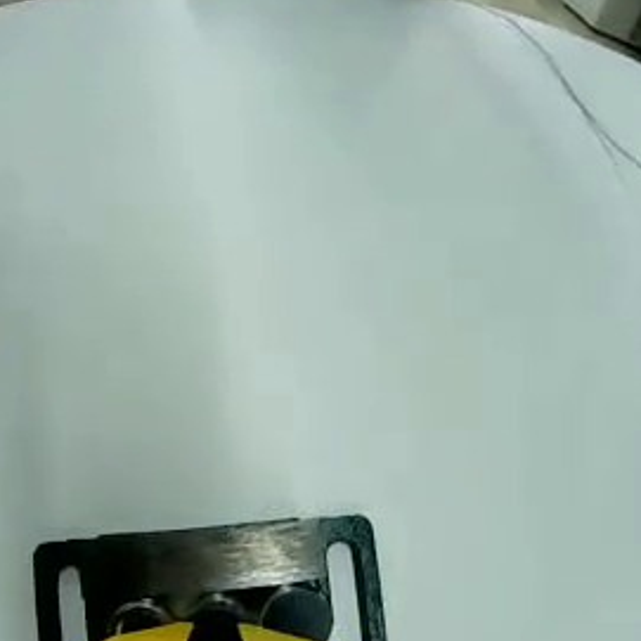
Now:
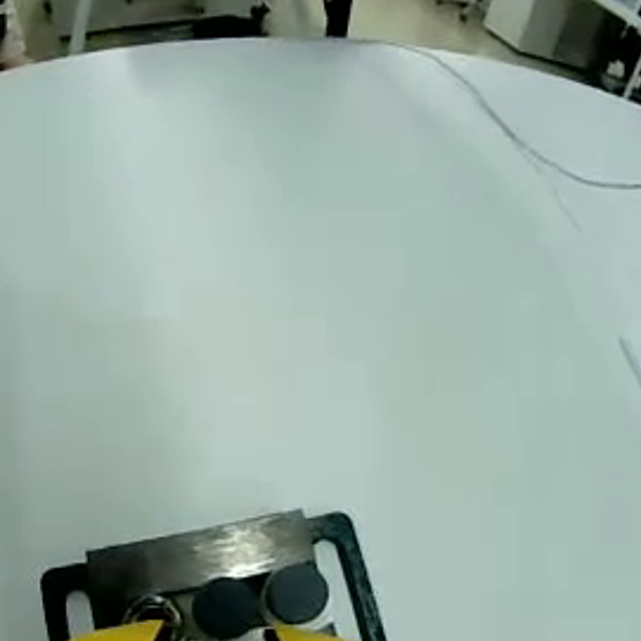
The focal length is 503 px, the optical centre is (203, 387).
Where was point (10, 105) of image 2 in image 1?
[55, 34]
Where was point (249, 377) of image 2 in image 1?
[283, 356]
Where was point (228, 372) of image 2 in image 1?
[261, 349]
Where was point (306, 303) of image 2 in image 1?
[353, 280]
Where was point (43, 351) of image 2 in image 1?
[66, 307]
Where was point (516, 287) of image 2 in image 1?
[577, 288]
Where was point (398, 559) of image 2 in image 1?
[413, 573]
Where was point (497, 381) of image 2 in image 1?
[544, 392]
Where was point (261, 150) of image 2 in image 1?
[321, 103]
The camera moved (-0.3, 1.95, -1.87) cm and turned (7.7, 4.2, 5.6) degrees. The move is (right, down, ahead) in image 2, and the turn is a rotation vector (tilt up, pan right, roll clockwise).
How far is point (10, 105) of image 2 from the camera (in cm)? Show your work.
Match in image 1: (55, 34)
Lens distortion: too large to triangulate
Estimated depth ~ 39.3 cm
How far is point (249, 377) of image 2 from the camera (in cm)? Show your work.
Match in image 1: (283, 356)
Lens distortion: small
Without the rotation = (283, 356) rotated by (-7.7, -4.2, -5.6) degrees = (245, 418)
Shift in y = 418 - 377 = 41 px
Pixels from centre = 418 - 387 = 31 px
Depth = (focal length * move down - pixels from centre * move ahead) / shift = (503 * 1.95 - 31 * (-1.87)) / 41 = (980.85 - (-57.97)) / 41 = 1038.82 / 41 = 25.3 cm
